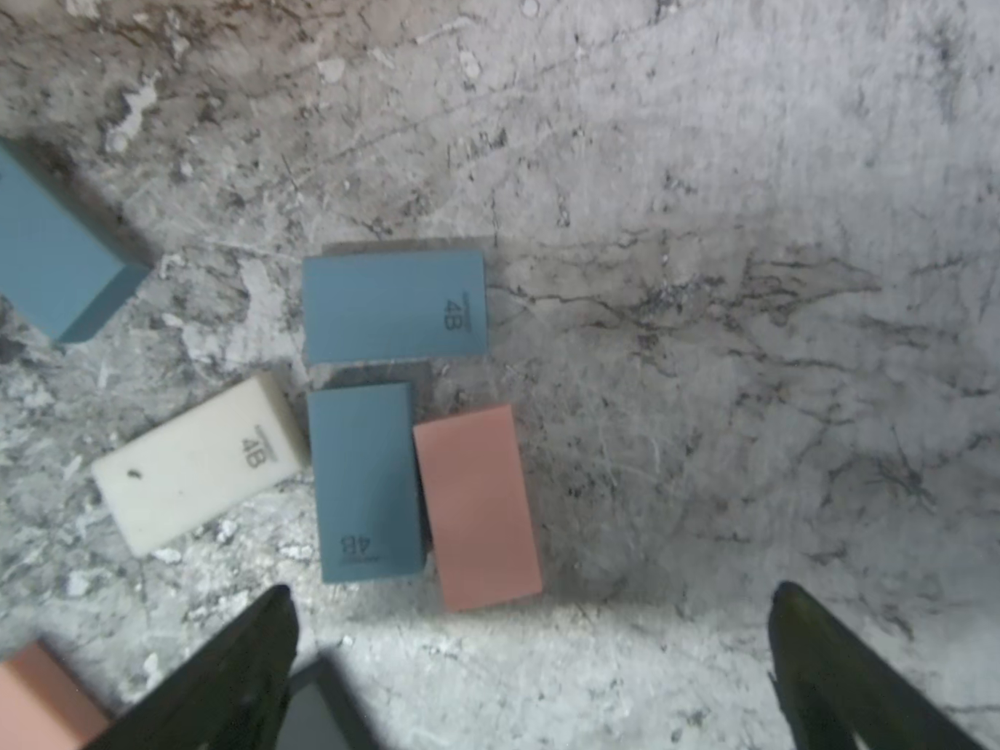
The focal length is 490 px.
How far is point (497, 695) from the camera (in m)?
0.13
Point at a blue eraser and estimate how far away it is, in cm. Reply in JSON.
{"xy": [3, 214], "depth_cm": 11.8}
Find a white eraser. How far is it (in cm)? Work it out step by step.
Location: (226, 450)
Edges: (177, 417), (226, 508)
Span in the image = √((226 - 177)² + (508 - 417)²) = 103 px
Real span ≈ 2.4 cm
Depth = focal length · real span / span in the image = 490 · 2.4 / 103 = 11.4 cm
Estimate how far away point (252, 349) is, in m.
0.13
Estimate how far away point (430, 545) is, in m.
0.13
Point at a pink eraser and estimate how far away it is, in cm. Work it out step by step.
Location: (468, 447)
Edges: (429, 518), (526, 500)
Span in the image = √((526 - 429)² + (518 - 500)²) = 99 px
Real span ≈ 2.4 cm
Depth = focal length · real span / span in the image = 490 · 2.4 / 99 = 11.9 cm
